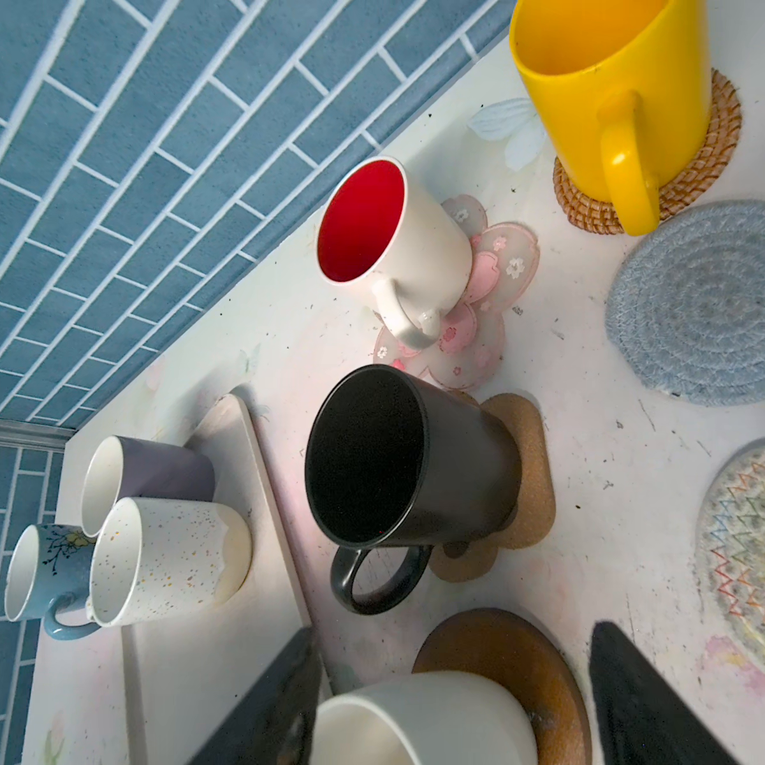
Which way, and how far, should the hand shift sideways to be centered on the black mug, in metres?
0.003 to the right

What side-to-side motion aligns the claw with the speckled white cup, in metres?
0.216 to the left

How far must the jaws travel forward to reach the level of the black mug, in metres? Digits only.
0.102

